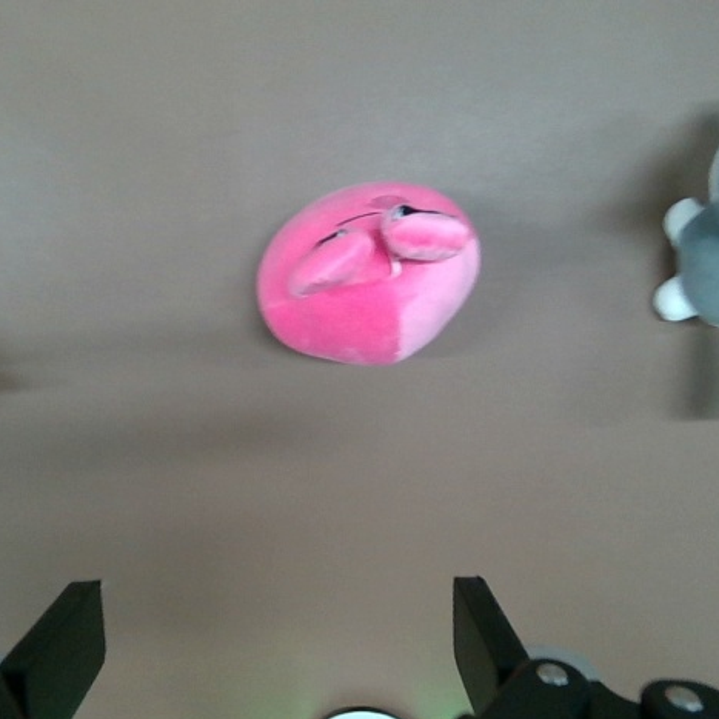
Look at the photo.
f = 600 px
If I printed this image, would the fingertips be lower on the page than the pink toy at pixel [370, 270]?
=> yes
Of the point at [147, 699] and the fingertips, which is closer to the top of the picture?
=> the fingertips
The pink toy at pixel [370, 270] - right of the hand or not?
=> yes
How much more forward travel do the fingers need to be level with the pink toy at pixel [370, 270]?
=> 0.277 meters
